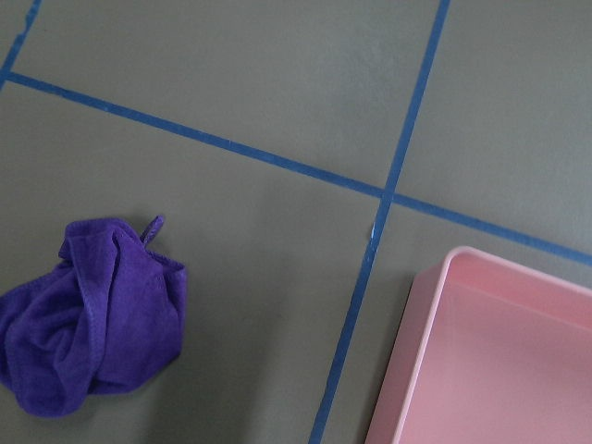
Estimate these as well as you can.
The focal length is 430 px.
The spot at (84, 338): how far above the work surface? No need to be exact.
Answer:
About 50 mm
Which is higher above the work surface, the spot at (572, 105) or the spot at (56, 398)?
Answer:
The spot at (56, 398)
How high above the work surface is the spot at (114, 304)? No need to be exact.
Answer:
About 52 mm
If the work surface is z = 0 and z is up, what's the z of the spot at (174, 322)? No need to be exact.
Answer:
About 15 mm
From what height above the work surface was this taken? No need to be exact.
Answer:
About 398 mm
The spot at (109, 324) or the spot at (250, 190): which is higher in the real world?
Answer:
The spot at (109, 324)
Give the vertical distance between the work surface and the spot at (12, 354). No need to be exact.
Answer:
About 26 mm
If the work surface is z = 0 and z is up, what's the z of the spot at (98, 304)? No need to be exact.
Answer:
About 66 mm
